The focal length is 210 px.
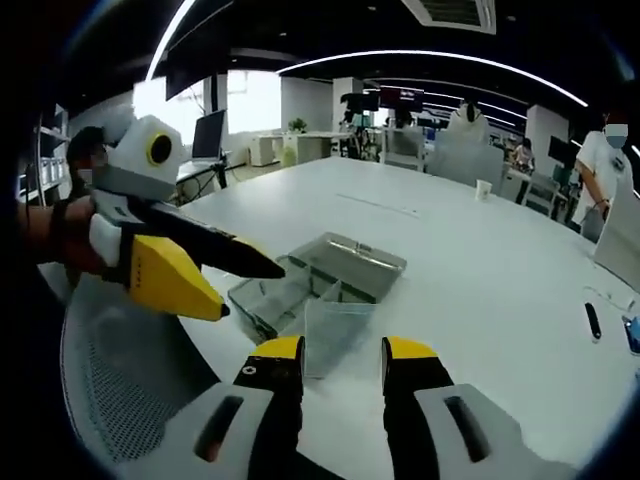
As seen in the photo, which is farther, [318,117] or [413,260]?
[318,117]

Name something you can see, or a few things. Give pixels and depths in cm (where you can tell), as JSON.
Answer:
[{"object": "clear dual guide fixture", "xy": [338, 335]}, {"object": "white table", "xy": [480, 270], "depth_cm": 36.0}]

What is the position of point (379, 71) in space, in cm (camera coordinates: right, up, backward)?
(117.4, 474.1, -432.1)

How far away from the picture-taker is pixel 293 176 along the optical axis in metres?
0.907

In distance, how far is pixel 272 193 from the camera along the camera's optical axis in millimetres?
711

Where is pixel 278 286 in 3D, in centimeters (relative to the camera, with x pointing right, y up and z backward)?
(-9.2, -6.9, -31.9)

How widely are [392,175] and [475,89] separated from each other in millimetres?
5776

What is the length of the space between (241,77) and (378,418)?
5.801m

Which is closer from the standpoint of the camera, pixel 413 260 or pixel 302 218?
pixel 413 260

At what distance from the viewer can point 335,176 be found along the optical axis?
90.4 centimetres

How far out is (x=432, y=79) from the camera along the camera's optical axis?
401.3cm

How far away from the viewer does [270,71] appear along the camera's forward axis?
393.3 centimetres

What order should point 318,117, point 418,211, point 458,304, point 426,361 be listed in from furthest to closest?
point 318,117, point 418,211, point 458,304, point 426,361

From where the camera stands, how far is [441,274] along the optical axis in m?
0.355

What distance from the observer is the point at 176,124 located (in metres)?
2.757

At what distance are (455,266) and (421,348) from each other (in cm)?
34.9

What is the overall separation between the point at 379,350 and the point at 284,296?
16.1 cm

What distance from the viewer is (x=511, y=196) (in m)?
1.949
